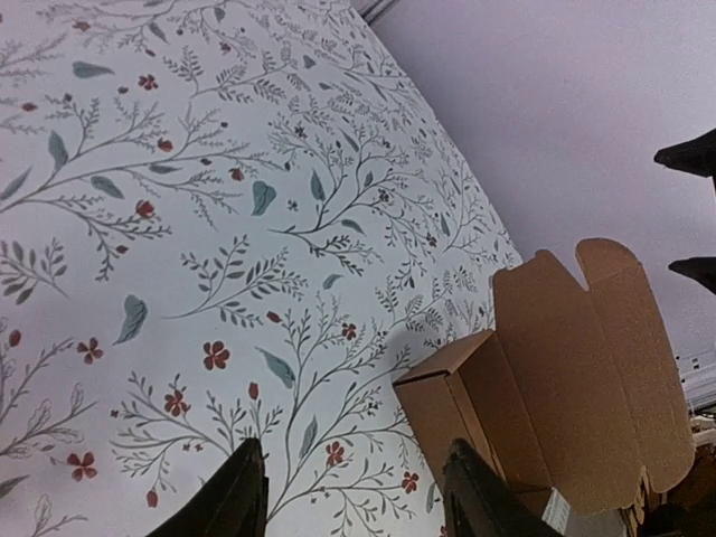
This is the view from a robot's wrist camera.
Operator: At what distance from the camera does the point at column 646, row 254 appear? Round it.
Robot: About 53 cm
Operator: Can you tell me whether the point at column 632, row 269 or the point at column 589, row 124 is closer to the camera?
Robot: The point at column 632, row 269
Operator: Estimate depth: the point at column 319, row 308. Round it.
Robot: About 26 cm
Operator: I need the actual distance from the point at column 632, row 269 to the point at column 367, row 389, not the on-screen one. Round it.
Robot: About 22 cm
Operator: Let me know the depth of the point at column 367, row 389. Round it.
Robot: About 26 cm
